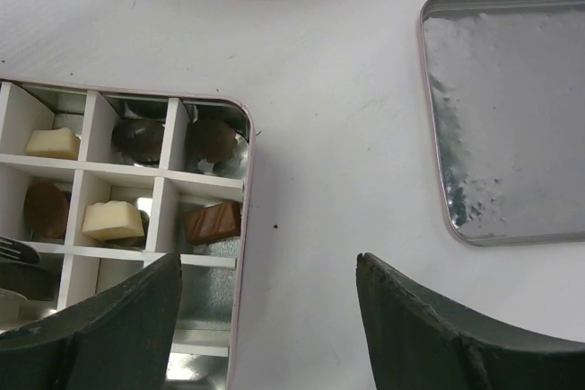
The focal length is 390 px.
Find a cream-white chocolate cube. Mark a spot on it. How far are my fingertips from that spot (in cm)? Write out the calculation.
Where the fingertips would meet: pixel (267, 260), depth ≈ 15.0 cm
Cream-white chocolate cube: pixel (110, 219), depth ≈ 21.1 cm
Forward = object depth − fingertip depth = 21.1 − 15.0 = 6.1 cm
Right of the fingertips ≈ -8.6 cm
Down from the fingertips ≈ -1.5 cm
Total distance = √(forward² + right² + down²) = √(6.1² + (-8.6)² + (-1.5)²) = 10.6 cm
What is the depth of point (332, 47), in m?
0.280
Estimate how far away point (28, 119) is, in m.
0.227
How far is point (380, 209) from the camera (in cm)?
26.7
